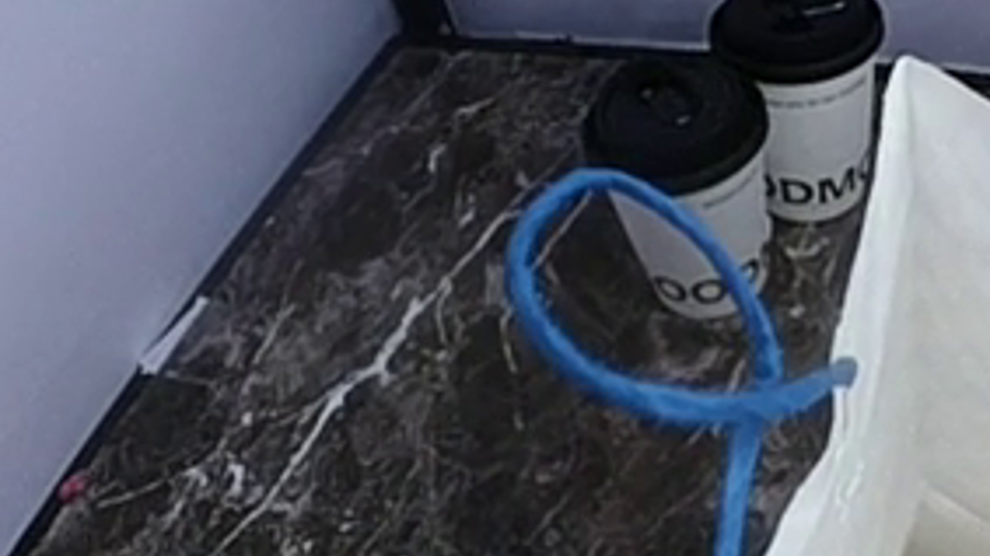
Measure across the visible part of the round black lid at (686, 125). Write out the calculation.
True span ≈ 8.2 cm
Edges: (600, 91), (756, 153)
Apparent span = sqrt((756 - 600)^2 + (153 - 91)^2) = 168 px
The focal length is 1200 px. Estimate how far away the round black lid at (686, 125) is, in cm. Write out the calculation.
Distance from the camera = focal length * true span / apparent span = 1200 * 8.2 / 168 = 58.6 cm
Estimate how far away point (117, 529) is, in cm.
60.4
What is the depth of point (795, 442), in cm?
55.6
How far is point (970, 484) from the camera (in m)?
0.402
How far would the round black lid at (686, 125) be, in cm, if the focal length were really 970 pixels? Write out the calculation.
Distance from the camera = focal length * true span / apparent span = 970 * 8.2 / 168 = 47.3 cm
